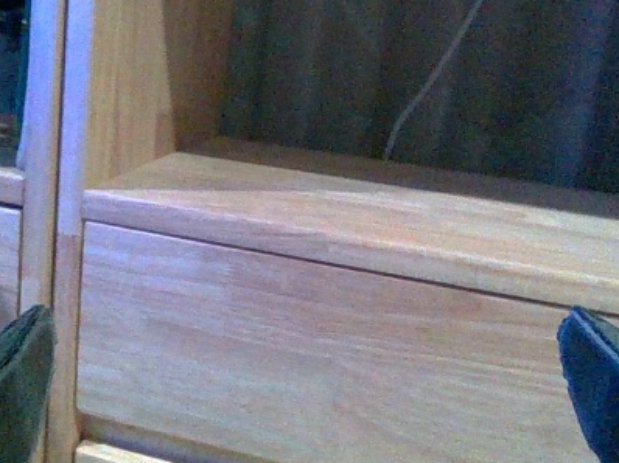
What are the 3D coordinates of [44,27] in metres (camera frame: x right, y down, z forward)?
(-0.152, -0.117, 0.336)

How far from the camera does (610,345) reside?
9.3 cm

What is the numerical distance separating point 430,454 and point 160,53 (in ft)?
1.08

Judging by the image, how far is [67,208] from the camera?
370mm

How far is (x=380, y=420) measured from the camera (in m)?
0.37

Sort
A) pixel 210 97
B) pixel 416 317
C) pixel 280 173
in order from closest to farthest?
pixel 416 317 < pixel 280 173 < pixel 210 97

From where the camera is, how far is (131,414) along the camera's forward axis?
399 mm

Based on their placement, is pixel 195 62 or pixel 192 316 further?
pixel 195 62

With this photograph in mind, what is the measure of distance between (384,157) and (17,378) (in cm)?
67.0

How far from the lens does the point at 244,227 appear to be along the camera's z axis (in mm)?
356

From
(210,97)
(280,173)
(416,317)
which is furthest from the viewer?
(210,97)

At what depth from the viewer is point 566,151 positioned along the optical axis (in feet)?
2.27

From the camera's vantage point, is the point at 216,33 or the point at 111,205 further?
the point at 216,33

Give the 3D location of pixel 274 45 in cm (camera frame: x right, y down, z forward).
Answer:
(-4.2, -22.1, 72.5)

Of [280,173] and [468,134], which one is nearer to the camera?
[280,173]

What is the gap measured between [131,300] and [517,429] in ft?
0.77

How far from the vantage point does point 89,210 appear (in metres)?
0.37

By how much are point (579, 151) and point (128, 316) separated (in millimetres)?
526

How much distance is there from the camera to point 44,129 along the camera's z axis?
35.5 cm

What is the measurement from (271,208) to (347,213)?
0.170 feet

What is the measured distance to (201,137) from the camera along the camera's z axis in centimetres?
59.5

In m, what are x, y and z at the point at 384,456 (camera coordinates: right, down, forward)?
(0.044, 0.132, 0.380)

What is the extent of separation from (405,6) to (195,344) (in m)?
0.48
